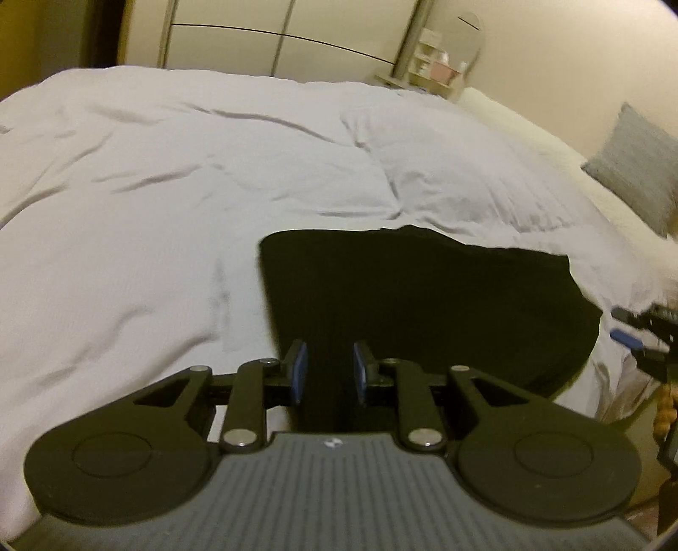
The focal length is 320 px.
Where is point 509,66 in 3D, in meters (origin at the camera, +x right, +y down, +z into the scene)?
(0.948, -1.163, 1.263)

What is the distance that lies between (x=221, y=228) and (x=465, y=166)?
0.530 m

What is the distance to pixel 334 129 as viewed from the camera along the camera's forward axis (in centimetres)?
70.2

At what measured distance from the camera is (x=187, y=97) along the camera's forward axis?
0.622m

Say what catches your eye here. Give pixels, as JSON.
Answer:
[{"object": "black garment", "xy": [424, 305]}]

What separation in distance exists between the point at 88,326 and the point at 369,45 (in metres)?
1.962

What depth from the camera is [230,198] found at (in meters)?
0.387

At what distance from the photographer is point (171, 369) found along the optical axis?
18.6 cm

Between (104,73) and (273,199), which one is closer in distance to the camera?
(273,199)

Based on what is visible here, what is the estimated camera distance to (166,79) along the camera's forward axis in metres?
0.709

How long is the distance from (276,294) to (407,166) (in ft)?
1.472

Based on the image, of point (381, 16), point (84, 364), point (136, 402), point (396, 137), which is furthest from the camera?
point (381, 16)

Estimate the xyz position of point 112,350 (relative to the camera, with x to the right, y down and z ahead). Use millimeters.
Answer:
(-157, 51, 176)

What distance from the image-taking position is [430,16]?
1358mm

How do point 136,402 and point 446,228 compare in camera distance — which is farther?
point 446,228

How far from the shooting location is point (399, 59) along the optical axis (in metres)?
1.602

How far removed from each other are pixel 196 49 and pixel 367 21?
1.008 meters

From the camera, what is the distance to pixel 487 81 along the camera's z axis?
1419 mm
